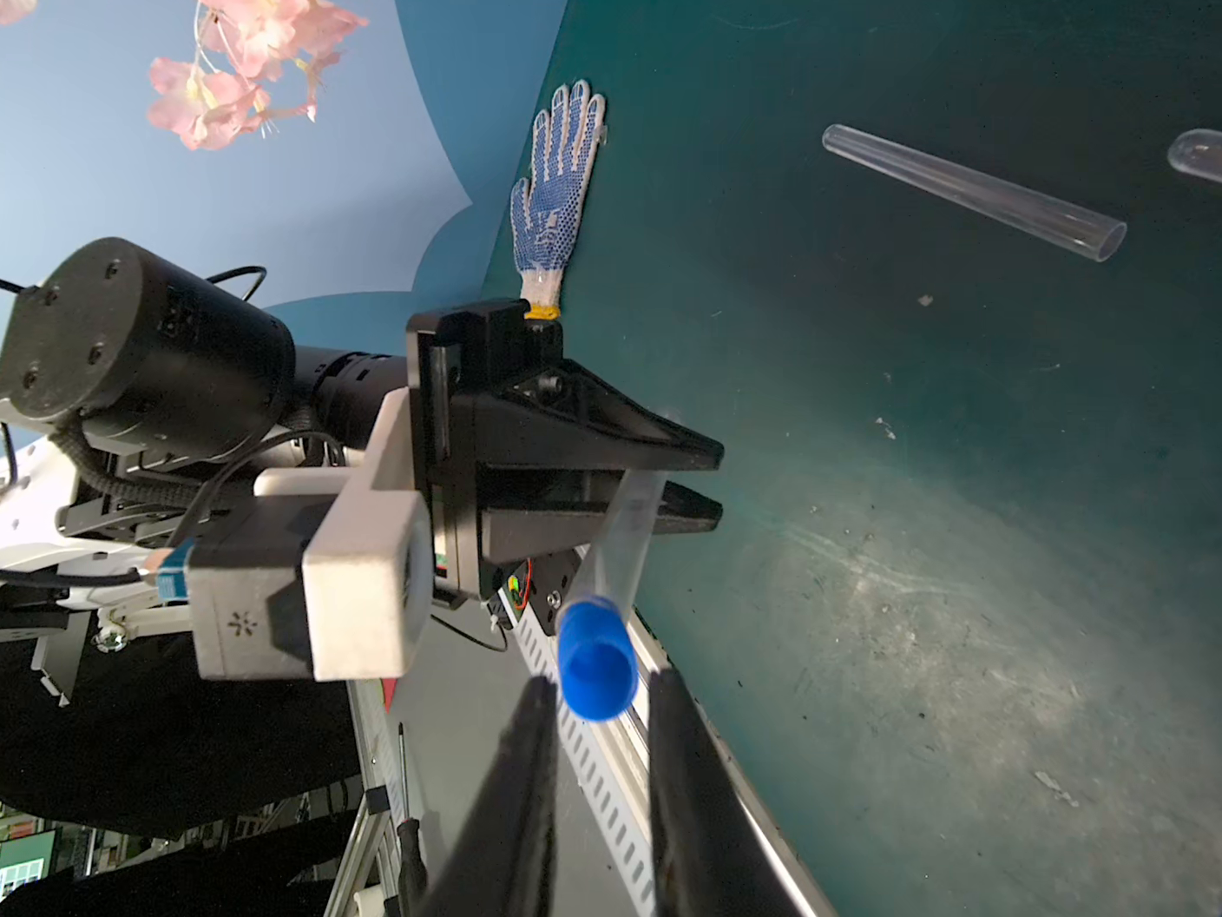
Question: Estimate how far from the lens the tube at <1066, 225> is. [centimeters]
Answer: It's 24.0 cm away.

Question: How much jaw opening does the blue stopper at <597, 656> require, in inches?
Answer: Something like 0.5 in.

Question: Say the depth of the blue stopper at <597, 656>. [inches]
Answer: 4.2 in or so.

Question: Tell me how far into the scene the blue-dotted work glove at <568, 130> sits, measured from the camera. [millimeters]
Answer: Roughly 568 mm.

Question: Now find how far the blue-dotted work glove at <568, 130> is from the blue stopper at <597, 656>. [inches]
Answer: 21.1 in

